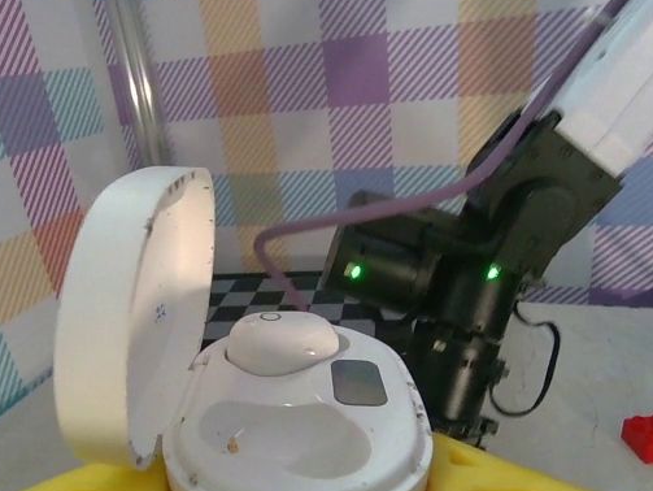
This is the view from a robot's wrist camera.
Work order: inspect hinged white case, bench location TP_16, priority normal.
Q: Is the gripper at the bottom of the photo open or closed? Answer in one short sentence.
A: The yellow gripper's jaws are apart, with the white case between them.
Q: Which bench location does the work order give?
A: Bench location TP_16
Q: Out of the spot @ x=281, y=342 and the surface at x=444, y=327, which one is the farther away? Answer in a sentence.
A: The more distant is the surface at x=444, y=327.
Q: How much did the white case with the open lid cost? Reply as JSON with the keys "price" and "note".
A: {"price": null, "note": "The photo doesn't show what the case cost, so I can't tell."}
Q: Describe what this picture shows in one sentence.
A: An open white case with a white earbud-like piece inside sits between yellow gripper jaws, with a black and white robot arm with green lights and a plaid-patterned backdrop behind it.
